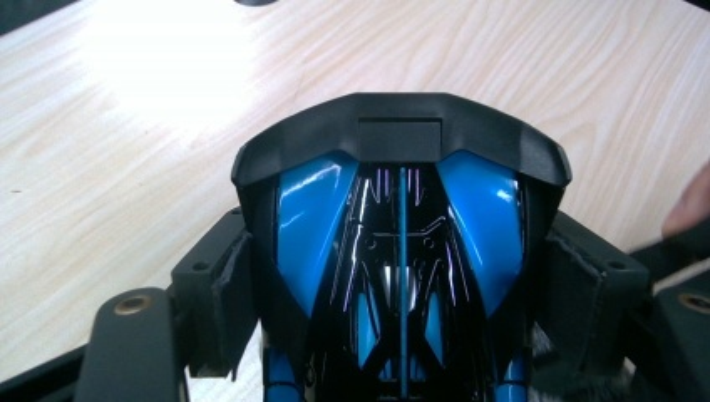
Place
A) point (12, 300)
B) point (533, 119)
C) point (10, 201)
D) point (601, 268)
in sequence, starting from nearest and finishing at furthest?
point (601, 268), point (12, 300), point (10, 201), point (533, 119)

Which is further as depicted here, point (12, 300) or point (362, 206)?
point (12, 300)

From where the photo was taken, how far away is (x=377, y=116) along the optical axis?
2.82 inches

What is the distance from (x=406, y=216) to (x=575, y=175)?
20.6 centimetres

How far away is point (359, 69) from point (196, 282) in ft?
0.760

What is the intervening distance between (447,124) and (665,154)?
257 mm

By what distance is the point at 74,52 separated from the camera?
0.850ft

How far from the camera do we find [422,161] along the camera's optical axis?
0.235 feet

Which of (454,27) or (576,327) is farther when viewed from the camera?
(454,27)

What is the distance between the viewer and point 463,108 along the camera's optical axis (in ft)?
0.237

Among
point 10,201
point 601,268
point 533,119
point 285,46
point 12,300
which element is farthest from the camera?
point 285,46

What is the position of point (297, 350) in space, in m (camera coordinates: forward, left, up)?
(0.075, 0.012, -0.031)

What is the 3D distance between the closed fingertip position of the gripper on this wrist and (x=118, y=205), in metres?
0.173

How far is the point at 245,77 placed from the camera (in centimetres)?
25.6

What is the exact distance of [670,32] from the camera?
304 millimetres

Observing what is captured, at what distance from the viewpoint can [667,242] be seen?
0.107m

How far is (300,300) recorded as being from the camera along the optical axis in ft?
0.244

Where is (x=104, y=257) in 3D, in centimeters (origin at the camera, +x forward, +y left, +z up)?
(19.2, 13.3, -3.0)

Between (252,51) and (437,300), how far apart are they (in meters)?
0.253

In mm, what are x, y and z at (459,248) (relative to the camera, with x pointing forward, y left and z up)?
(74, -21, -10)

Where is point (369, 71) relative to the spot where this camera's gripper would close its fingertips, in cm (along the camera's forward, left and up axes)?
(15.1, -0.1, 10.2)

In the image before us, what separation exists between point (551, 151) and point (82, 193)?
240 mm

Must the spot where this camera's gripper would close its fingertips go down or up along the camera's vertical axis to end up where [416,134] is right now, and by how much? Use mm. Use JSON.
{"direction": "up", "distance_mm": 21}

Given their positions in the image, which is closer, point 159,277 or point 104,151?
point 159,277

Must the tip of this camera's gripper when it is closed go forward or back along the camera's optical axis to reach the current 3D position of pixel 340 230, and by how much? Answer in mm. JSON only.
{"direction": "back", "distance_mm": 39}

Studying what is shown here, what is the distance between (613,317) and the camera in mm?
62

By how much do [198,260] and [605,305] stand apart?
7.3cm
